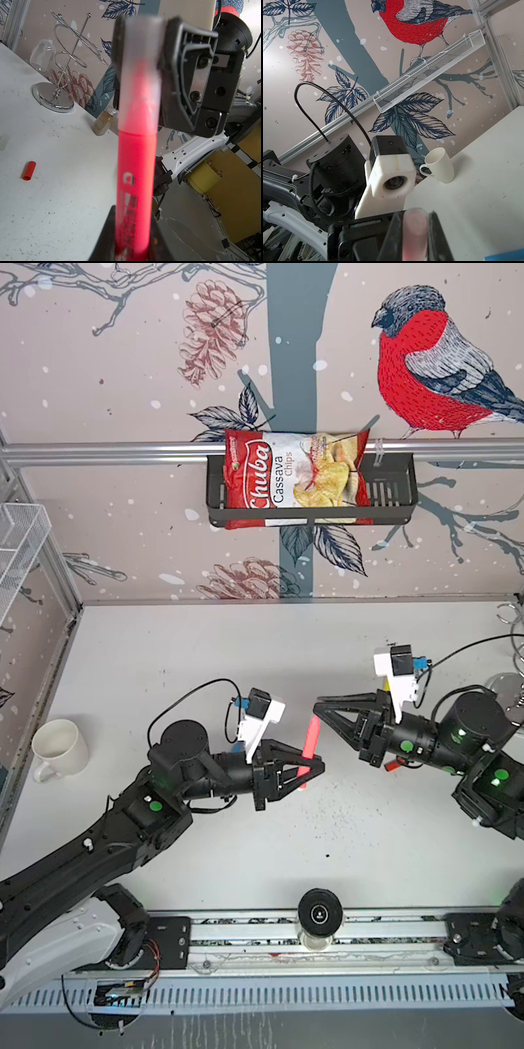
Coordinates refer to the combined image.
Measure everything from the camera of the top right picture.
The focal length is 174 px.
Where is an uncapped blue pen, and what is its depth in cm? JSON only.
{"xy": [513, 256], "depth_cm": 33.8}
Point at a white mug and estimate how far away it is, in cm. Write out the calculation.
Position in the image: (440, 167)
Endpoints: (424, 158), (454, 169)
Apparent size = √((454 − 424)² + (169 − 158)²) = 32 px
True size ≈ 10.9 cm
Depth = focal length × true size / apparent size = 174 × 10.9 / 32 = 59.3 cm
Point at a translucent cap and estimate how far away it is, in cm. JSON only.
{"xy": [414, 224], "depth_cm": 8.1}
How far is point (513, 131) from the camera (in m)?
0.65
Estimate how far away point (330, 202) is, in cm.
25.1
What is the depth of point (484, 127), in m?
0.82
